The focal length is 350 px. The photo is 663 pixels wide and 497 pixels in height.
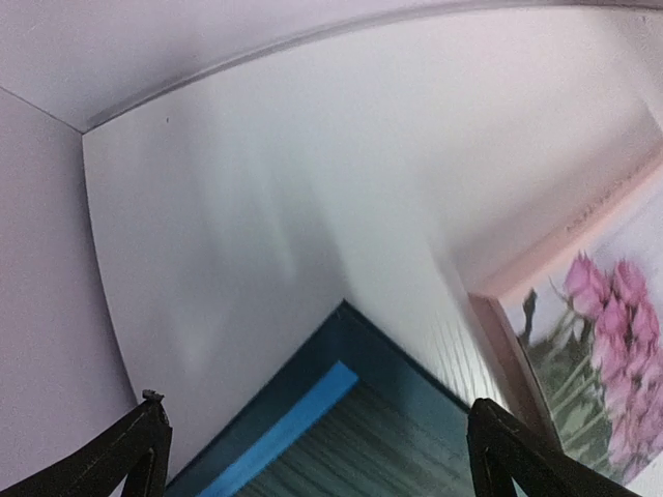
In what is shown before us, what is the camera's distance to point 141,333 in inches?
7.50

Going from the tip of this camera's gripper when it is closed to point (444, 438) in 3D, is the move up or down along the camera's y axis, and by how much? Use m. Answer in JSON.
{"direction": "down", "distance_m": 0.031}

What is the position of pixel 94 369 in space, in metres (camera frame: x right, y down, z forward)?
(-0.131, 0.073, 0.166)

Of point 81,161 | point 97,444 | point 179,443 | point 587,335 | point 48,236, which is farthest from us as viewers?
point 81,161

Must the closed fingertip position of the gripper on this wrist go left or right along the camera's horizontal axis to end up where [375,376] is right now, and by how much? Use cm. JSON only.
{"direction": "right", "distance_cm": 2.2}

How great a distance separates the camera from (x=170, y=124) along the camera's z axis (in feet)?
0.655

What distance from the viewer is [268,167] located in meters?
0.192

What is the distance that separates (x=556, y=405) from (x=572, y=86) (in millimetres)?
199

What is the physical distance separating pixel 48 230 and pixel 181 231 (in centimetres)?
8.3

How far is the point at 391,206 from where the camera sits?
7.29 inches

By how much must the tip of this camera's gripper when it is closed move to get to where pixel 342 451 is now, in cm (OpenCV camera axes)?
(0.9, 3.7, 4.1)

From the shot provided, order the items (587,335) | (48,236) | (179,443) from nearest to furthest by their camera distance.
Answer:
1. (587,335)
2. (48,236)
3. (179,443)

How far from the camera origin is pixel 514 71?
18.6 cm

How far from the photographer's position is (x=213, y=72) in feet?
0.675

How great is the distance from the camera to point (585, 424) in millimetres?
125

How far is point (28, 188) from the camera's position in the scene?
0.150m

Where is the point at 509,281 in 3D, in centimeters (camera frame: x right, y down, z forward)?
(9.2, 1.9, 15.7)

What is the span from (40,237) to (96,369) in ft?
0.267

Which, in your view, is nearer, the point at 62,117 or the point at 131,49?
the point at 131,49

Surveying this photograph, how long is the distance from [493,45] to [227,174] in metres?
0.190

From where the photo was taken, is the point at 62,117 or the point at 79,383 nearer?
the point at 79,383

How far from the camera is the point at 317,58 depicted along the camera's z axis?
0.643 feet

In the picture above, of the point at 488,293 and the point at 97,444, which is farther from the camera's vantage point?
the point at 488,293

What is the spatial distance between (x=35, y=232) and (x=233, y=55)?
0.162 meters

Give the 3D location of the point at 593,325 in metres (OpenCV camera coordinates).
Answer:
(0.128, 0.039, 0.130)

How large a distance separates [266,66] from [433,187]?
0.406 feet

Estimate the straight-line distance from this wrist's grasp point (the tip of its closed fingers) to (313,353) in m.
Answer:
0.046
